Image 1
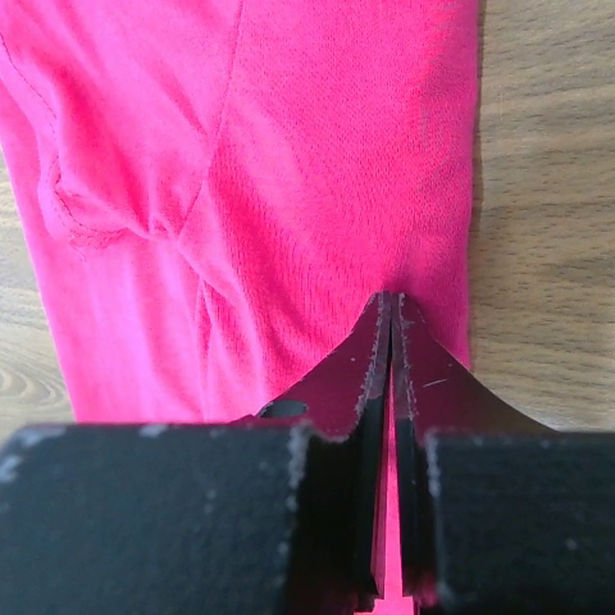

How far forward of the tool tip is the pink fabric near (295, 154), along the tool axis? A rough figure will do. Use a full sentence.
To be level with the pink fabric near (295, 154), the gripper must still advance 0.04 m.
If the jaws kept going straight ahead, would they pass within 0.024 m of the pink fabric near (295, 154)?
nope
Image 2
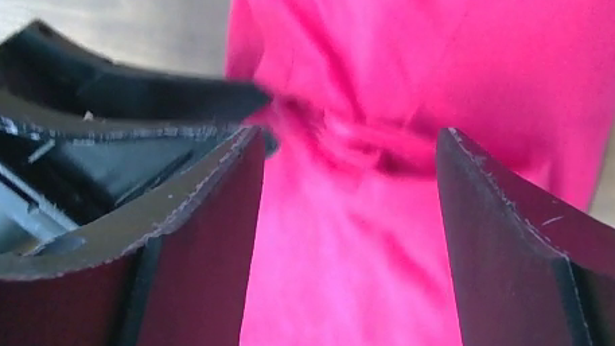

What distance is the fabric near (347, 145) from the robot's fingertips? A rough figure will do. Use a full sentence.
From the fingertips, the distance to the fabric near (347, 145) comes to 0.08 m.
